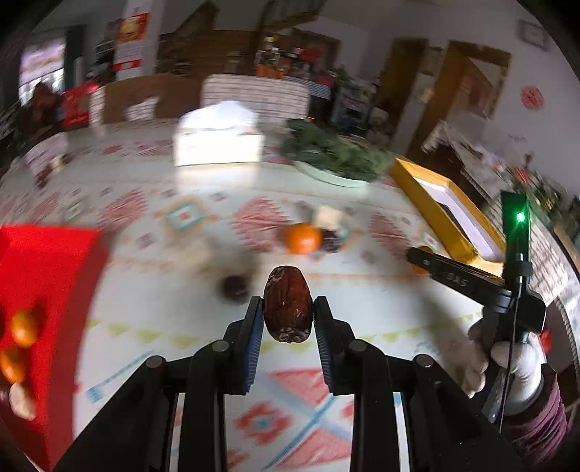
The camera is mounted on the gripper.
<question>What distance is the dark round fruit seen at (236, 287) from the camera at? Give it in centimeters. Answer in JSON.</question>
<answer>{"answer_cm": 16.8}</answer>
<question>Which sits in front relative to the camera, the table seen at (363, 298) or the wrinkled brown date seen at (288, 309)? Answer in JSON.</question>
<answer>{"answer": "wrinkled brown date"}</answer>
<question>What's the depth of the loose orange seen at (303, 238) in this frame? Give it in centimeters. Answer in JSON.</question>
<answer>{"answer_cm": 22.2}</answer>
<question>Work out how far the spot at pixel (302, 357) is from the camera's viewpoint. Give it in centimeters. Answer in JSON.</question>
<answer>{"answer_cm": 16.2}</answer>
